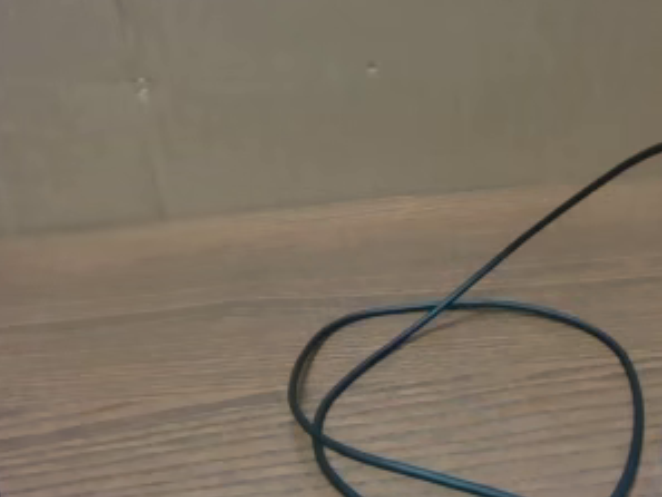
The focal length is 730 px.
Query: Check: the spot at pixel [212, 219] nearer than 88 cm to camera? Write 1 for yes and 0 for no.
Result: 1
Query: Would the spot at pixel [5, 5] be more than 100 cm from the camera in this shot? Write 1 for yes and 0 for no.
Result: 0
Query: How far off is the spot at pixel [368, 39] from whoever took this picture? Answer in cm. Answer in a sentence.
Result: The range from the camera to the spot at pixel [368, 39] is 58.5 cm.
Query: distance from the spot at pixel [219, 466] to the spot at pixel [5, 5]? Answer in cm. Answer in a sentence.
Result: The actual distance between the spot at pixel [219, 466] and the spot at pixel [5, 5] is close to 42.8 cm.
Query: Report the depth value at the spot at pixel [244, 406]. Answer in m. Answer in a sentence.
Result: The spot at pixel [244, 406] sits 0.407 m from the camera.
